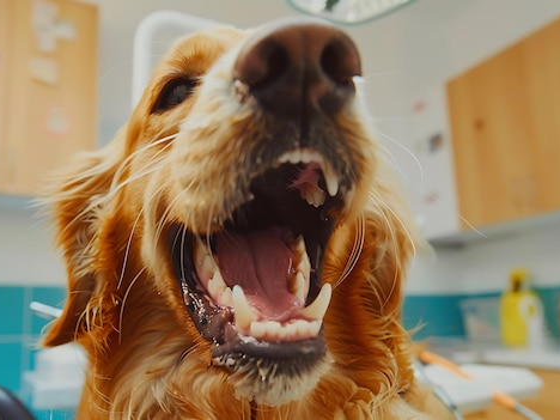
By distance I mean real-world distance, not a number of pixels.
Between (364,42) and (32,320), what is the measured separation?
8.05 feet

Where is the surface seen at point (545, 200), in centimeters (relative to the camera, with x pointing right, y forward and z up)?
(130, 262, 5)

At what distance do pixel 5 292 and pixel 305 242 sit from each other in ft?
6.48

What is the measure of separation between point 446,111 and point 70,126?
221 centimetres

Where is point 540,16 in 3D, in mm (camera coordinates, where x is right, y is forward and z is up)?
(1530, 3153, 1143)

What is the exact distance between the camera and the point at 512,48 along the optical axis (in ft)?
9.34

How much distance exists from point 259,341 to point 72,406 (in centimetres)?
52

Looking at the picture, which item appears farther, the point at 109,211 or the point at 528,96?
the point at 528,96

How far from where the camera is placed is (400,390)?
838 mm

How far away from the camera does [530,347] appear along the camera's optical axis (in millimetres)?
2801

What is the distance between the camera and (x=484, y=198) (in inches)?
117

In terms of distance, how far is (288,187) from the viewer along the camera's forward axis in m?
0.66

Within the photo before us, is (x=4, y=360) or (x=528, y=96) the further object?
(x=528, y=96)

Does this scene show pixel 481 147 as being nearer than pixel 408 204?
No

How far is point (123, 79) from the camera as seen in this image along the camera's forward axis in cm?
216

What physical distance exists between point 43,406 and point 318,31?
4.73 ft

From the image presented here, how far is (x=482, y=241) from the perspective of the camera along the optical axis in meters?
3.40

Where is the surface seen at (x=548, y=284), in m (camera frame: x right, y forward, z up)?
(1.49, 2.99, -0.41)

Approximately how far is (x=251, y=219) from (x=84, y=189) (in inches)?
14.8

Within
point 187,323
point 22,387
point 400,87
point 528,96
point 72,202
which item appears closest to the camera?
point 187,323

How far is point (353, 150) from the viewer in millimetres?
585

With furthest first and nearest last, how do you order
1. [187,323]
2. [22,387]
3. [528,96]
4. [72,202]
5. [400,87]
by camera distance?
1. [400,87]
2. [528,96]
3. [22,387]
4. [72,202]
5. [187,323]

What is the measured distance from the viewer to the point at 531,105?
8.95ft
